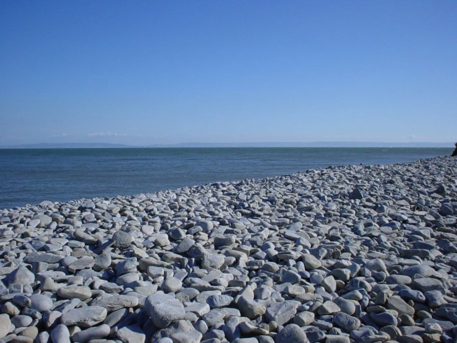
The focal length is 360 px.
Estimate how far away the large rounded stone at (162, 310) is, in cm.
216.0
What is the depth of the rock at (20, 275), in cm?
270.1
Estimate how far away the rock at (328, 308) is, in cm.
236.9
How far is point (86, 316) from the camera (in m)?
2.150
